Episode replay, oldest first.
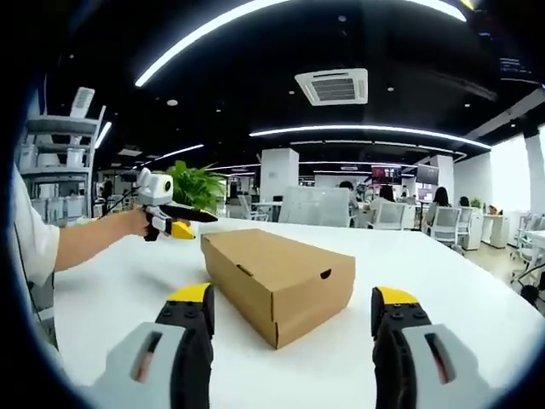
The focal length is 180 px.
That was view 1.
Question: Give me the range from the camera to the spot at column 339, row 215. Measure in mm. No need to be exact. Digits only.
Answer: 1094

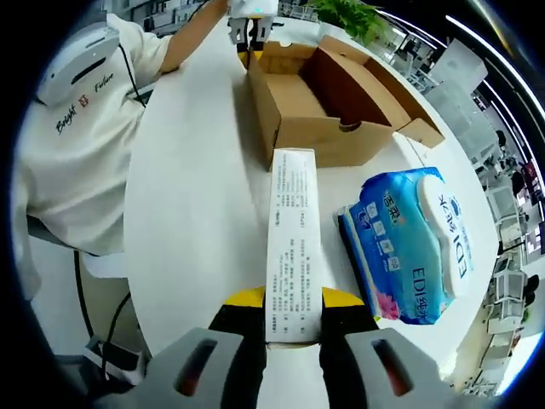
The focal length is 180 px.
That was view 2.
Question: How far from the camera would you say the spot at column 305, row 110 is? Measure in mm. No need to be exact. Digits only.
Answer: 290

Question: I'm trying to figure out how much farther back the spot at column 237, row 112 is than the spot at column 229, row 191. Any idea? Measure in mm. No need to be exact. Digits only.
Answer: 55

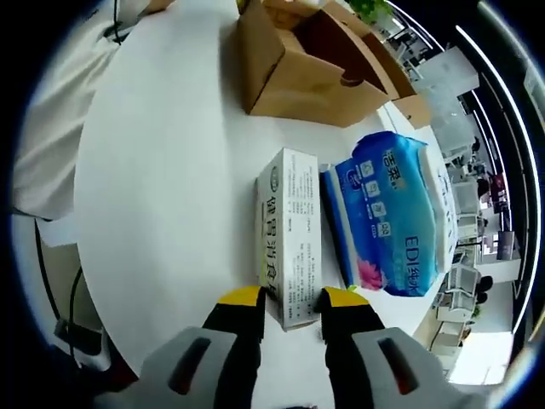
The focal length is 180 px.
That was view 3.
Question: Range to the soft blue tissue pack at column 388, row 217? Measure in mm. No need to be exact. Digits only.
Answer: 130

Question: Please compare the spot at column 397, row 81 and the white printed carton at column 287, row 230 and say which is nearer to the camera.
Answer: white printed carton at column 287, row 230

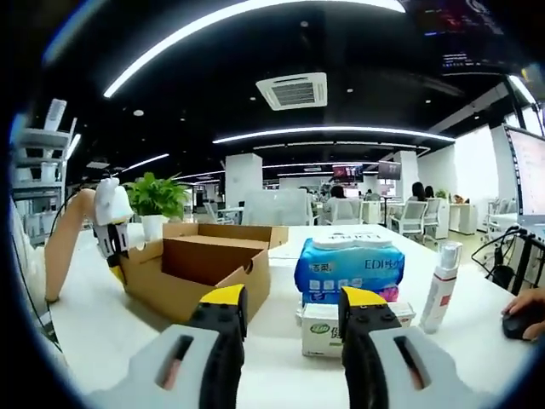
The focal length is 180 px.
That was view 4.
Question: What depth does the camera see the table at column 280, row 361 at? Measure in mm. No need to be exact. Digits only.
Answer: 146

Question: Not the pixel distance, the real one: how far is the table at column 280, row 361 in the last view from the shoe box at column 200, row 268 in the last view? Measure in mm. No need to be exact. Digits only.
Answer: 272

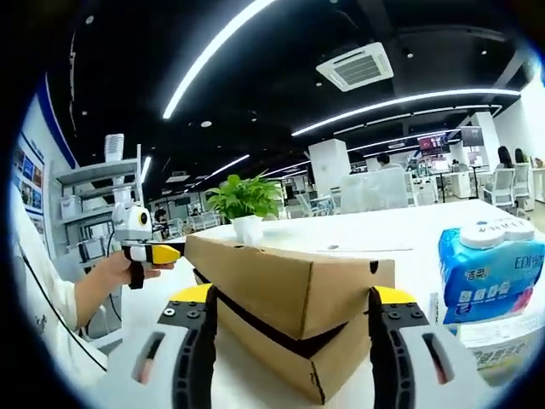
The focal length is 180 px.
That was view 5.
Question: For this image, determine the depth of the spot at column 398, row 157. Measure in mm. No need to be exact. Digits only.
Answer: 4762

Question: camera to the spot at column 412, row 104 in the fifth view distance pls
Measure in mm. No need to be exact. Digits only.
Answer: 3080

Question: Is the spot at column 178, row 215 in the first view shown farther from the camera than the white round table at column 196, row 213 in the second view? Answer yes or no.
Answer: yes

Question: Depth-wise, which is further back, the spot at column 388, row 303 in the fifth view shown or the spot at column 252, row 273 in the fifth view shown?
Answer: spot at column 252, row 273 in the fifth view shown

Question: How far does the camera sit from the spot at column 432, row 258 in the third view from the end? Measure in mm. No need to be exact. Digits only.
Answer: 101

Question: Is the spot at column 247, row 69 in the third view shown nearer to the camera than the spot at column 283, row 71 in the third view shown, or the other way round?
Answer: spot at column 283, row 71 in the third view shown

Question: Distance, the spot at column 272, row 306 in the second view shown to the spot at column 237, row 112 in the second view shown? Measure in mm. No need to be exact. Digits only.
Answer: 286

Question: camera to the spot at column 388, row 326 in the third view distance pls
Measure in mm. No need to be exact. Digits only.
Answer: 234

